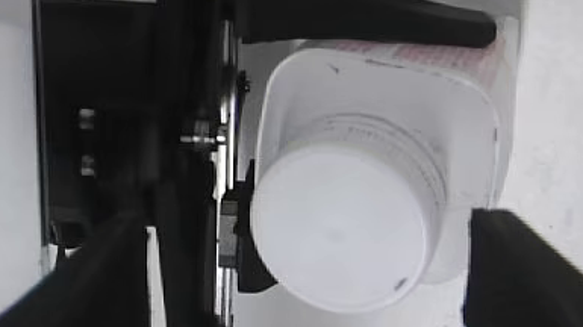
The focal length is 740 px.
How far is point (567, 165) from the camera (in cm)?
26.2
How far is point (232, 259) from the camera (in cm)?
22.4
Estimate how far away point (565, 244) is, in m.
0.273
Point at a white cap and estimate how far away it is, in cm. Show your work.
Position in the image: (344, 208)
Endpoints: (284, 151), (416, 283)
Size in pixels = √((416 - 284)² + (283 - 151)²) = 187 px
True size ≈ 3.8 cm
Depth = focal length × true size / size in pixels = 740 × 3.8 / 187 = 15.0 cm
